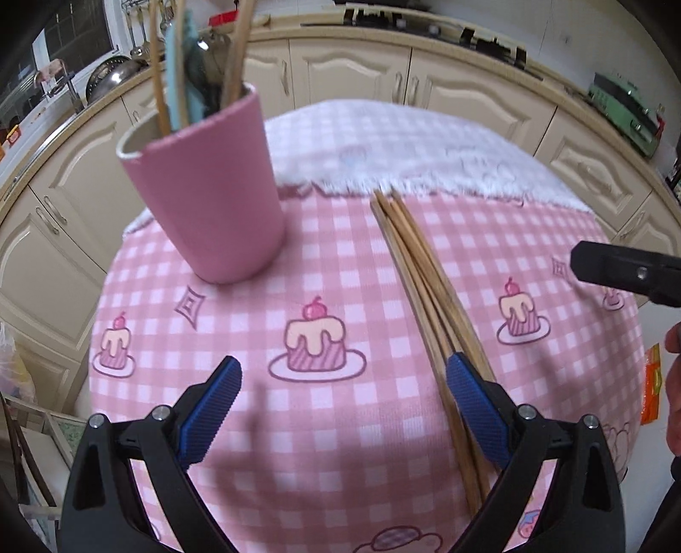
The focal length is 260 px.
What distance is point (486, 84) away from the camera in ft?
1.454

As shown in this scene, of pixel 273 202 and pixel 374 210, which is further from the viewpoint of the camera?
pixel 374 210

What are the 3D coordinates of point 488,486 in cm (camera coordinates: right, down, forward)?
(8.5, 11.8, 10.1)

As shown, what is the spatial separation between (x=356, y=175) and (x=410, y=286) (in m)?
0.113

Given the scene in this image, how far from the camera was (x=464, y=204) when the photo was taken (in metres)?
0.207

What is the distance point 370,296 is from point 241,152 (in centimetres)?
11.1

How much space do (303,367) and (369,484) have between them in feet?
0.253

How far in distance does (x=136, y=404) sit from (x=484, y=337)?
0.775 ft

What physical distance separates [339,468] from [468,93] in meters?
0.782

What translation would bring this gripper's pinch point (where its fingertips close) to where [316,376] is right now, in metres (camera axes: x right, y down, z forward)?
(-0.015, 0.016, 0.009)

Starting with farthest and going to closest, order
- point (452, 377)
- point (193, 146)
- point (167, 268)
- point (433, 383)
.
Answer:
1. point (167, 268)
2. point (433, 383)
3. point (452, 377)
4. point (193, 146)

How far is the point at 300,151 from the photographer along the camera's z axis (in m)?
0.238

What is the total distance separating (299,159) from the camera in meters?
0.230

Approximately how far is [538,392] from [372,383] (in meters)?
0.117

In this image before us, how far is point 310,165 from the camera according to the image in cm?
22.5

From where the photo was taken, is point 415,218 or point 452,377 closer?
point 452,377

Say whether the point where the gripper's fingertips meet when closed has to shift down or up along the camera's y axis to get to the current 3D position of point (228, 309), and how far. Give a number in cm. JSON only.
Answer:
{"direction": "up", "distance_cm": 1.9}

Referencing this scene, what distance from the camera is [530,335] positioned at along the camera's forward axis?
149 millimetres

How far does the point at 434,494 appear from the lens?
0.104 m

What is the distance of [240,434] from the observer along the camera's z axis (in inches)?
4.76

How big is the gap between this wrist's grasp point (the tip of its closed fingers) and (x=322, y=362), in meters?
0.020

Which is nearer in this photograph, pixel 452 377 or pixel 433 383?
pixel 452 377

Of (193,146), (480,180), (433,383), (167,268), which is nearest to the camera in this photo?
(193,146)

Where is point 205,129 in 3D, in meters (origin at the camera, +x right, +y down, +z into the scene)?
(-0.054, -0.061, 0.080)

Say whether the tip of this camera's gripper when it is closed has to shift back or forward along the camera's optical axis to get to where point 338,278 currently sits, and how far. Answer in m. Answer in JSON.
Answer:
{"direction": "forward", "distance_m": 0.040}

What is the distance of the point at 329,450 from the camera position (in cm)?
11.9

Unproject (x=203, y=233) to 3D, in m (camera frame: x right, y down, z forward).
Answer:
(-0.073, -0.027, 0.122)
